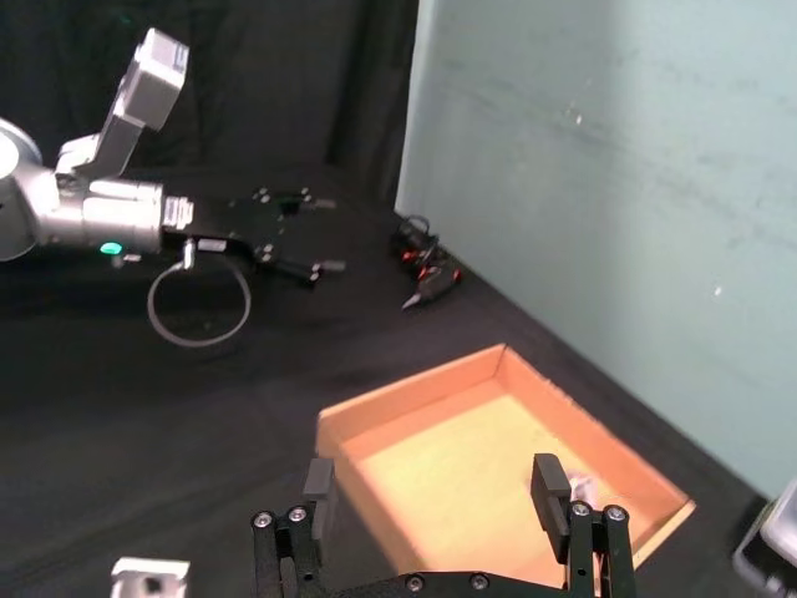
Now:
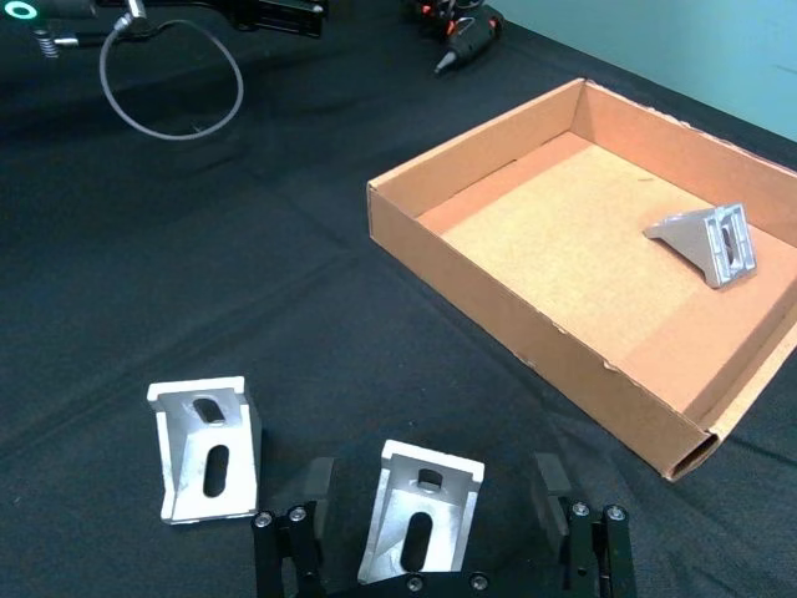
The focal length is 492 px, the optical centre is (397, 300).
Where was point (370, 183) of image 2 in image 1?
[320, 413]
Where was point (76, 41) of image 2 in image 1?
[139, 259]
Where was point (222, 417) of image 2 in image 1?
[160, 592]
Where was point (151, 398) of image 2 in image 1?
[114, 572]
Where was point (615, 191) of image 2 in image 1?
[514, 440]
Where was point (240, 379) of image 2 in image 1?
[186, 565]
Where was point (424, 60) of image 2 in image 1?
[397, 292]
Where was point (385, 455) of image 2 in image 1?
out of view
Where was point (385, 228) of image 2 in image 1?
[325, 447]
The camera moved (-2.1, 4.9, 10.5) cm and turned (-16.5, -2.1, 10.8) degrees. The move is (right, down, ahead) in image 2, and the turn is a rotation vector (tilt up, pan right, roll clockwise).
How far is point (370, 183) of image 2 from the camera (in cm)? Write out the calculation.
In image 1: (320, 413)
Lens distortion: small
With the camera's turn undone = (320, 413) rotated by (16.5, 2.1, -10.8) degrees = (349, 280)
Shift in y = 280 − 183 = 97 px
Pixels from centre = 280 − 300 = -20 px
Depth = (focal length × move down − pixels from centre × move ahead) ÷ shift = (492 × 4.9 − (-20) × 10.5) ÷ 97 = (2410.8 − (-210)) ÷ 97 = 2620.8 ÷ 97 = 27.0 cm
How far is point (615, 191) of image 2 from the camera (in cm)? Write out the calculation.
In image 1: (514, 440)
Lens distortion: small
With the camera's turn undone = (514, 440) rotated by (16.5, 2.1, -10.8) degrees = (540, 271)
Shift in y = 271 − 191 = 80 px
Pixels from centre = 271 − 300 = -29 px
Depth = (focal length × move down − pixels from centre × move ahead) ÷ shift = (492 × 4.9 − (-29) × 10.5) ÷ 80 = (2410.8 − (-304.5)) ÷ 80 = 2715.3 ÷ 80 = 33.9 cm
